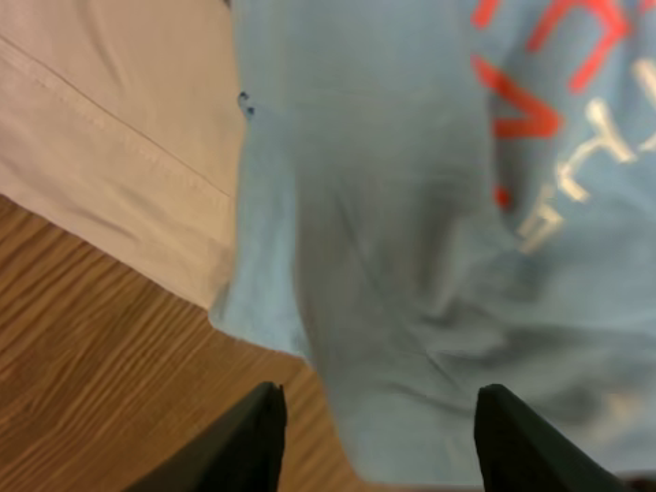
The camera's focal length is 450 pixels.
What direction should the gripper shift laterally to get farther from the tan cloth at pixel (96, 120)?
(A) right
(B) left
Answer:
A
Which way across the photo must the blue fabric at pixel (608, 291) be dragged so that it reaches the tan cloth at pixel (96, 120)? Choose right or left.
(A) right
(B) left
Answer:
B
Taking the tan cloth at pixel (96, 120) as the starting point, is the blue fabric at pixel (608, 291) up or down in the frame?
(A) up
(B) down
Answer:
B
